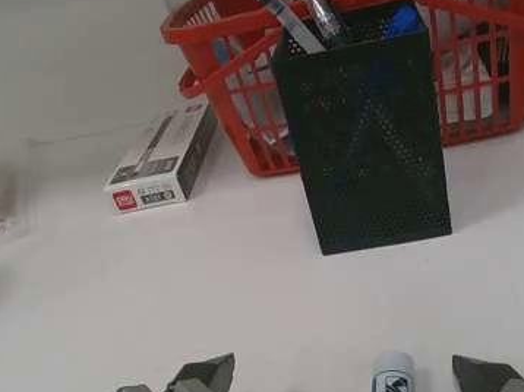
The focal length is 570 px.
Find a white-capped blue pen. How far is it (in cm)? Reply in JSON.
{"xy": [391, 386], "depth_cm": 20.9}
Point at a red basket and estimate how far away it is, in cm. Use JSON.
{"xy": [441, 2], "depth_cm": 30.6}
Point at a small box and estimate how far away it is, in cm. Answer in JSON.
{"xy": [163, 158], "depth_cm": 42.3}
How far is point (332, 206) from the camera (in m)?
0.29
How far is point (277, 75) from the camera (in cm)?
25.5
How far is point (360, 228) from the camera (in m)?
0.30
